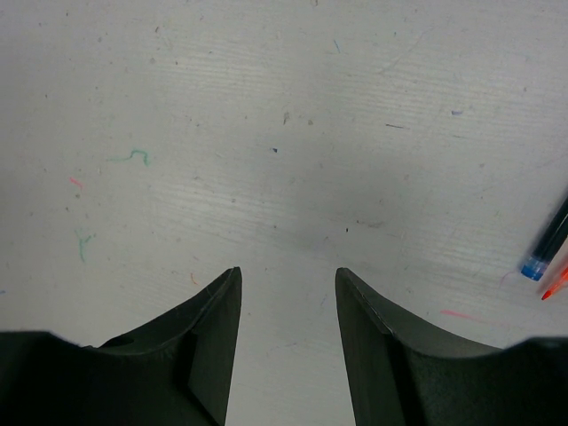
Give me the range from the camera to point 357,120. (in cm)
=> 20.0 centimetres
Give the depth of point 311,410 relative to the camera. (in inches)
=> 9.7 inches
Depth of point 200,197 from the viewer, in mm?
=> 235 millimetres
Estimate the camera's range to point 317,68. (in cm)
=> 19.9 centimetres
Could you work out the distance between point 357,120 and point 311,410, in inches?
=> 7.9 inches
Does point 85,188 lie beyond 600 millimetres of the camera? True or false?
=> false
